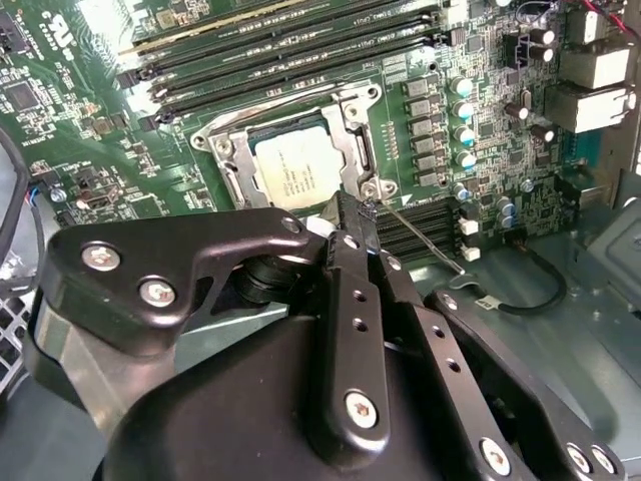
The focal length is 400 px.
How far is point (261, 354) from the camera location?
7.3cm

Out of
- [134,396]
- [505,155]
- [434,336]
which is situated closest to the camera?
[134,396]

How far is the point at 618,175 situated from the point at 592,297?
65 millimetres

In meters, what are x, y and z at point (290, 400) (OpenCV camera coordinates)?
(-0.005, 0.027, 0.067)

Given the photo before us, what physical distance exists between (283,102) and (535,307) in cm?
17.3

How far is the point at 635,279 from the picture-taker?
0.18m

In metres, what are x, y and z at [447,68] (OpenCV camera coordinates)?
(0.065, -0.086, 0.200)

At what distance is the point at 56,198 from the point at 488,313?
0.25 meters

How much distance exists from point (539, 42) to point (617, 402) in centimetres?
16.6

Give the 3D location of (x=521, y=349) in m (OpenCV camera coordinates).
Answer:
(0.103, 0.057, 0.201)

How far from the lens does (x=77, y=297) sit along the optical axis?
0.210 feet

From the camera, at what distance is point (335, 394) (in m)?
0.06

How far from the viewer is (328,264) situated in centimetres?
10.7

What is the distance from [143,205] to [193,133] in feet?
0.18

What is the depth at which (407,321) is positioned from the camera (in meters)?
0.10

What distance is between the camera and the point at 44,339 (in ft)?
0.23

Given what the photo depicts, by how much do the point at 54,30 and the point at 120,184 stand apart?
0.255ft

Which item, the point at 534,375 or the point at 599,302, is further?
the point at 599,302

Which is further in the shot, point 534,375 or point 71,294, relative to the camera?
point 534,375

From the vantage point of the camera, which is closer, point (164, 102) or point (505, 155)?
point (164, 102)

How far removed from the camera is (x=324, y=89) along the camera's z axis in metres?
0.20

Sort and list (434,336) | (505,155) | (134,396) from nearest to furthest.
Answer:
(134,396) < (434,336) < (505,155)

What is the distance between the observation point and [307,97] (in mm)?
201
